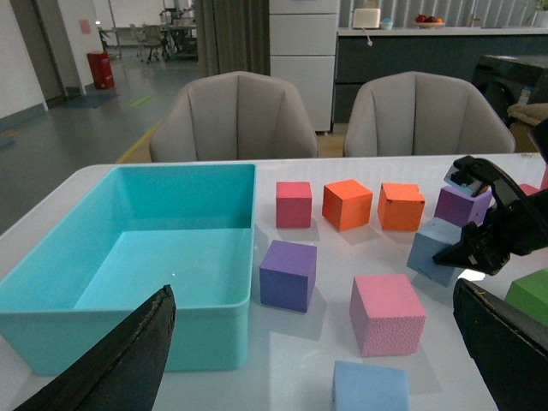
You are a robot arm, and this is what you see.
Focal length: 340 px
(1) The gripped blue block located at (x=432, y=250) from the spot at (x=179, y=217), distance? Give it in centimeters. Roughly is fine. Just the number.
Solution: 41
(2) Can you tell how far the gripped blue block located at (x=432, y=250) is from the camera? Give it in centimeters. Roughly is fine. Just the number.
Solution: 43
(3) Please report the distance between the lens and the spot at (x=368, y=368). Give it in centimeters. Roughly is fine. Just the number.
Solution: 28
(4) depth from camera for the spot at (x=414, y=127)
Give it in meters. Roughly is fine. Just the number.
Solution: 1.08
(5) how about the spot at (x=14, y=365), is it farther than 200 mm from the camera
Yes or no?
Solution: Yes.
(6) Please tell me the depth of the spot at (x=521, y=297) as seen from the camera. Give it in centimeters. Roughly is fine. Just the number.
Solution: 36
